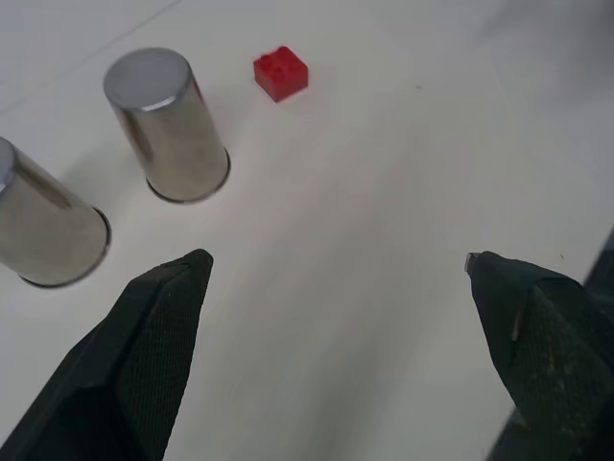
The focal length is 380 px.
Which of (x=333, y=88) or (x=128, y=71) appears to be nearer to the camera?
(x=128, y=71)

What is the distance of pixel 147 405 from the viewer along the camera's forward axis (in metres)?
0.064

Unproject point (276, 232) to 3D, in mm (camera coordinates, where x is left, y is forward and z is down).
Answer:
(20, 243, 1)

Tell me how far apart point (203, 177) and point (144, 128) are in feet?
0.170

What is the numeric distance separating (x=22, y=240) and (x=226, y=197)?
0.378ft

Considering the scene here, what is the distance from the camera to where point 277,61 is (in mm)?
280

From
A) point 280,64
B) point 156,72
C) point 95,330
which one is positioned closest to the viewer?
point 95,330

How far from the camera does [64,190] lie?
20.9cm

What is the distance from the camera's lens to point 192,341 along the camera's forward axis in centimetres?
8.7

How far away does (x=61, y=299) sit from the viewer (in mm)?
227

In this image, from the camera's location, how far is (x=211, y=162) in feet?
0.791

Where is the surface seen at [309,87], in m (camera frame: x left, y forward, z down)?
(-0.002, 0.289, -0.110)

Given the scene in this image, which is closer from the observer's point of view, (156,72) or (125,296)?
(125,296)

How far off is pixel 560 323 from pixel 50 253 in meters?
0.237

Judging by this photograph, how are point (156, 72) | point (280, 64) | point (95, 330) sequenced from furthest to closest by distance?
1. point (280, 64)
2. point (156, 72)
3. point (95, 330)

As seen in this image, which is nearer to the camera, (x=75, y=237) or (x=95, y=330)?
(x=95, y=330)

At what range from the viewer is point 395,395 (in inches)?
8.05

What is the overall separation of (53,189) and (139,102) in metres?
0.066

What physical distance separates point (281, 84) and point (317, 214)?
0.103m

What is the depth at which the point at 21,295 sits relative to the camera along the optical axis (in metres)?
0.227

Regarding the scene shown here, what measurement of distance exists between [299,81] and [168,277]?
0.786 ft

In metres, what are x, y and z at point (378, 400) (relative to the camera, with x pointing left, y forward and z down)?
(-0.039, 0.204, 0.092)

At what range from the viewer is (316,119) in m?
0.278
